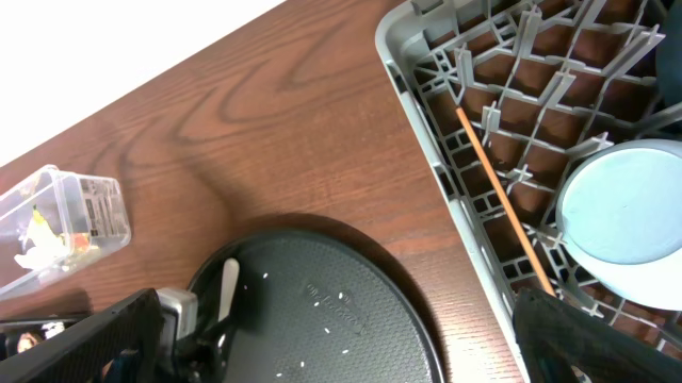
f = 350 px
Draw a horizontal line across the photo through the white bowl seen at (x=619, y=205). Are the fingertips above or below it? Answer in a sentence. The fingertips appear below the white bowl seen at (x=619, y=205) in the photo.
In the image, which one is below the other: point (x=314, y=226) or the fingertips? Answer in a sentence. The fingertips appear below point (x=314, y=226) in the image.
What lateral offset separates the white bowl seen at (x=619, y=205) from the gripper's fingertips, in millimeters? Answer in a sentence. Measured left/right from the fingertips, the white bowl seen at (x=619, y=205) sits 188 millimeters right.
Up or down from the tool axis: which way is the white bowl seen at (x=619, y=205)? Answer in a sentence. To aim directly at the white bowl seen at (x=619, y=205), the end effector must shift, in its own frame, down.
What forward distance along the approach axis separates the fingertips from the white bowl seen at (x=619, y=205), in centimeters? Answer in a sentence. Counting only the direction the gripper points, the white bowl seen at (x=619, y=205) is ahead of the jaw tips by 13.3 centimeters.
